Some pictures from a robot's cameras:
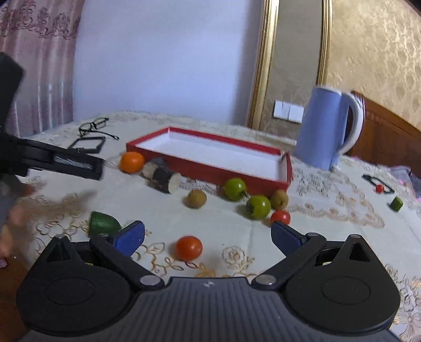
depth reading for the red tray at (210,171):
321mm
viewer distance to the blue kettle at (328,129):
453mm
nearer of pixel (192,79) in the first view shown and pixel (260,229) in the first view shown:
pixel (260,229) in the first view shown
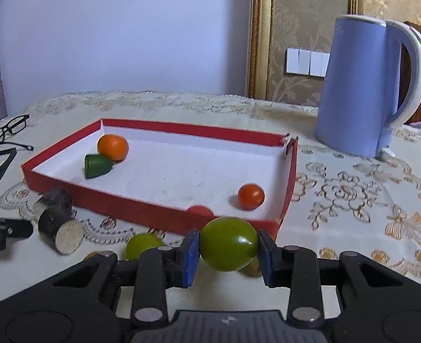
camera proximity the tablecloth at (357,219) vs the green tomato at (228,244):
the green tomato
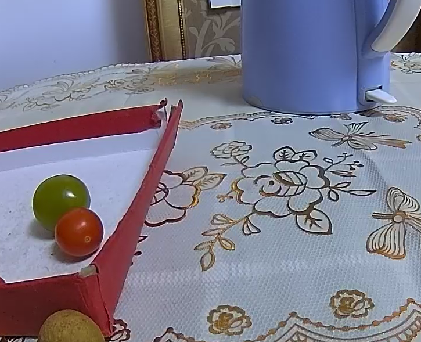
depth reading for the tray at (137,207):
203mm
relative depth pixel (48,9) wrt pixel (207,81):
378mm
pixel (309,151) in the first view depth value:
501mm
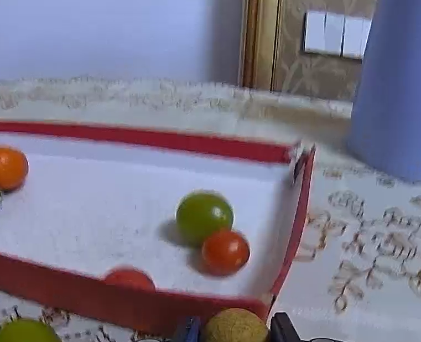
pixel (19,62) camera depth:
973mm
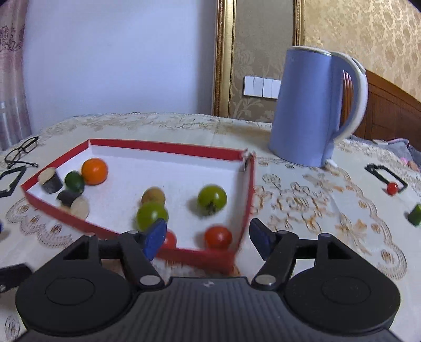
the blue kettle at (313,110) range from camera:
302mm
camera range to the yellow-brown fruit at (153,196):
213mm
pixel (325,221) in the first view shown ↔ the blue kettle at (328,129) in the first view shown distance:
305mm
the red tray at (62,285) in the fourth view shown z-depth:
183mm
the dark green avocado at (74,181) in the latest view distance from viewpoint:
228mm
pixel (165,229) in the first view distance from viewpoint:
220mm
